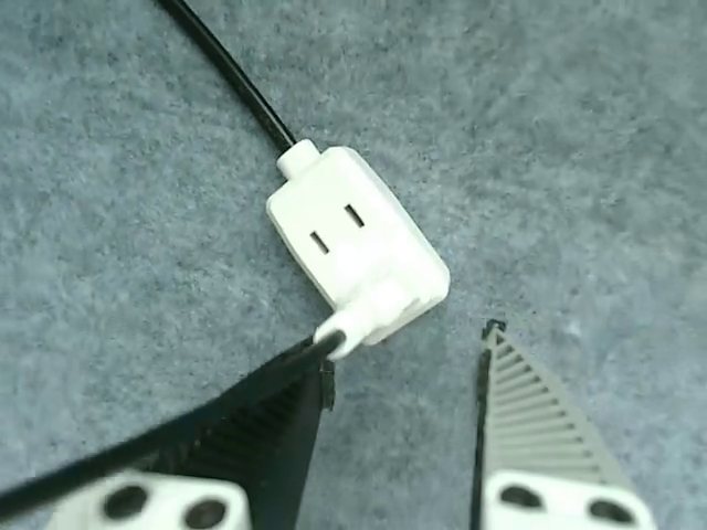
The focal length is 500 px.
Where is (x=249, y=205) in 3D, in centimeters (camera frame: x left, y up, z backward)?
(3.0, 1.7, -14.6)

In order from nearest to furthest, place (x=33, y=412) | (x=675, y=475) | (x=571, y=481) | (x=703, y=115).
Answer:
(x=571, y=481) < (x=703, y=115) < (x=675, y=475) < (x=33, y=412)

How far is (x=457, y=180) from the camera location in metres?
0.133

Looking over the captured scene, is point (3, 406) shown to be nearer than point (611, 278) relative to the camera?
No

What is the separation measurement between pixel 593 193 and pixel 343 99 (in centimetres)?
7.0

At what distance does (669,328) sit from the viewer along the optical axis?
0.436 feet

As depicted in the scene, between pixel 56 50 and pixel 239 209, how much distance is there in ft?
0.231

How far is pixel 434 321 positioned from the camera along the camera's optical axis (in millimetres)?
144

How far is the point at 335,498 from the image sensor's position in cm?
16.6

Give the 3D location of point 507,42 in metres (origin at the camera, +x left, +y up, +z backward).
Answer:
(-0.038, 0.055, -0.123)

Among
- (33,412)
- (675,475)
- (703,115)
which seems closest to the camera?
(703,115)

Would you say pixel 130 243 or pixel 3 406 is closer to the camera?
pixel 130 243

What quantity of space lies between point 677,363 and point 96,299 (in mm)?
174

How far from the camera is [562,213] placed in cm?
13.1

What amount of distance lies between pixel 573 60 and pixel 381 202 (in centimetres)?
5.8

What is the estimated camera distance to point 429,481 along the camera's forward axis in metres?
0.158

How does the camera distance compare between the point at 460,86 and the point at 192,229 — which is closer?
the point at 460,86

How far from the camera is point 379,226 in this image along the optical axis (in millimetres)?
120

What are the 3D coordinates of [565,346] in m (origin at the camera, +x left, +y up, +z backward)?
(-0.059, -0.023, -0.139)

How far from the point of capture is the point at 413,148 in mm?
133

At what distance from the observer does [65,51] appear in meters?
0.145

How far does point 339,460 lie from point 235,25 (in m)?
0.133
